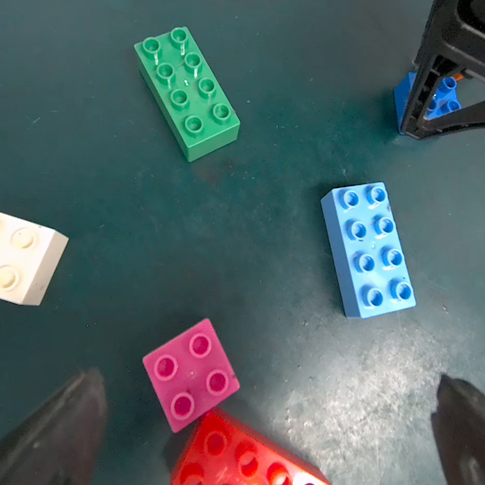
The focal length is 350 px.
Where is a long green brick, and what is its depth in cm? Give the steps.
Pixel: (182, 83)
Opposite edges: (159, 106), (214, 76)
Apparent span = √((214 - 159)² + (106 - 76)²) = 63 px
Physical span ≈ 3.3 cm
Depth = focal length × physical span / apparent span = 350 × 3.3 / 63 = 18.3 cm
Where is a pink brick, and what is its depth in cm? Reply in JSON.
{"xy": [189, 370], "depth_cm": 14.9}
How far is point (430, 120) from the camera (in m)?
0.199
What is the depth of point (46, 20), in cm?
20.1
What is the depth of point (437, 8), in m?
0.150
